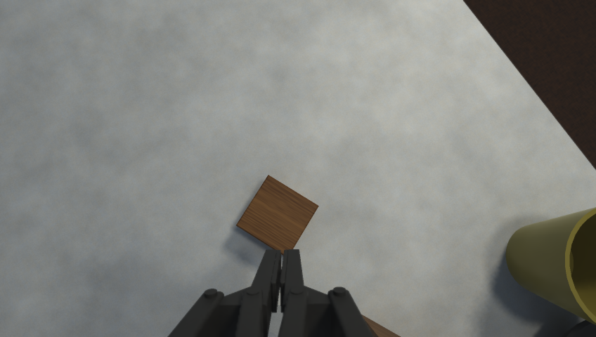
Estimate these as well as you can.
(1) Measured only along the gripper's pointing direction, how far away from the fingertips is the block at (277, 215)? Round it.
Solution: 10 cm more.
(2) Pixel (63, 150) — left of the gripper or not? Reply YES or NO.
Solution: YES
(3) What lateral offset separates the block at (277, 215) from the gripper's fingertips? Round it.
Solution: Best guess: 1 cm left.
(4) Is the cup at (549, 261) on the left or right of the gripper as seen in the photo?
Solution: That's right.
(5) Should the TCP slide left or right to align with pixel (31, 241)?
Solution: The answer is left.
